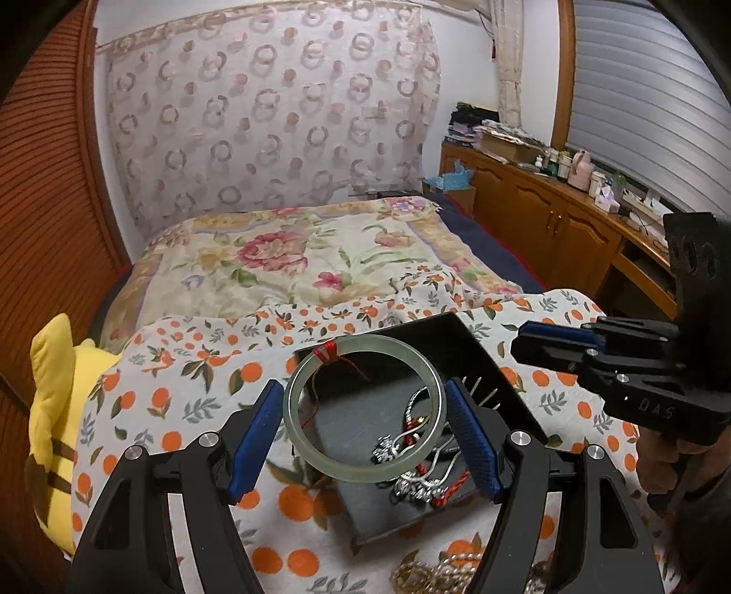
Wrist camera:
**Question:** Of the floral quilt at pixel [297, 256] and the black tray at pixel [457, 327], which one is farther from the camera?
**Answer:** the floral quilt

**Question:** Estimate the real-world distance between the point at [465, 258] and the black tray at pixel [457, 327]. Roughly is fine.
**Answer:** 777 millimeters

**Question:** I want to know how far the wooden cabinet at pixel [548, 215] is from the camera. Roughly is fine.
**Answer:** 1204 millimeters

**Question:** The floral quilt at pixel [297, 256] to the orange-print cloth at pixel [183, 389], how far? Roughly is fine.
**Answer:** 752 millimeters

